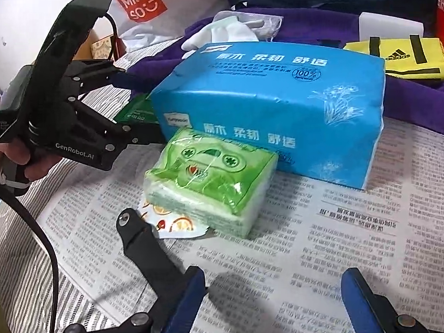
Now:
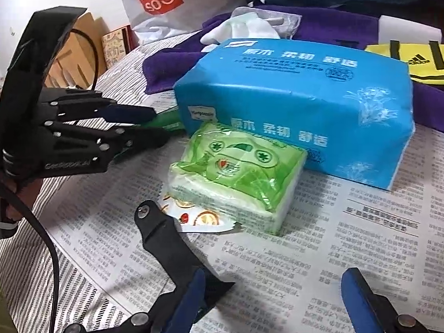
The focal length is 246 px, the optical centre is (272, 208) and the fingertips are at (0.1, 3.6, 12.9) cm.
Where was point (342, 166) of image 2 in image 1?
[314, 166]
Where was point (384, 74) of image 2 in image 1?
[355, 71]
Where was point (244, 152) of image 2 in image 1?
[213, 157]
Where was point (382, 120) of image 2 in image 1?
[348, 118]
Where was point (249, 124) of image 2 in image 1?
[221, 129]
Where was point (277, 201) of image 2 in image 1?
[242, 205]
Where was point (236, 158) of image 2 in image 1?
[205, 163]
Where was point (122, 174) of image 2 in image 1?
[104, 182]
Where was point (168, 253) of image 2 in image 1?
[147, 259]
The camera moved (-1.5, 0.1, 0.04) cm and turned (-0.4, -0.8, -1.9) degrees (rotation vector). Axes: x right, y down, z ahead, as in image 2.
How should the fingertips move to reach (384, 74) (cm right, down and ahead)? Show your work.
Same point in image 1: (355, 71)
Lens distortion: too large to triangulate
Estimated depth ≈ 12.6 cm
Right of the camera ≈ 7.0 cm
Down from the camera ≈ -8.4 cm
Offset = (right, down, depth) - fingertips = (7.0, -8.4, 12.6) - (0.1, 3.6, 12.9) = (6.9, -12.0, -0.3) cm
Between the fingers? no
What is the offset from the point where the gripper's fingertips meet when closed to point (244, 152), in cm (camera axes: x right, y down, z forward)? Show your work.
Same point in image 1: (213, 157)
Lens distortion: small
Corrected for the turn = (213, 157) rotated by (0.4, 0.8, 1.9) degrees = (218, 154)
Disparity in x = 218 - 244 = -26 px
Pixels from centre = 218 - 272 = -54 px
Depth = (focal length · move right - pixels from centre · move ahead) / disparity = (246 · (-1.5) - (-54) · 0.04) / (-26) = (-369 - (-2.16)) / (-26) = -366.84 / (-26) = 14.1 cm
Right of the camera = (x - centre x) · depth / focal length = (244 - 272) · 14.1 / 246 = -1.6 cm
Down from the camera = (y - centre y) · depth / focal length = (152 - 208) · 14.1 / 246 = -3.2 cm
Offset = (right, down, depth) - fingertips = (-1.6, -3.2, 14.1) - (0.1, 3.6, 12.9) = (-1.7, -6.8, 1.2) cm
Between the fingers? no
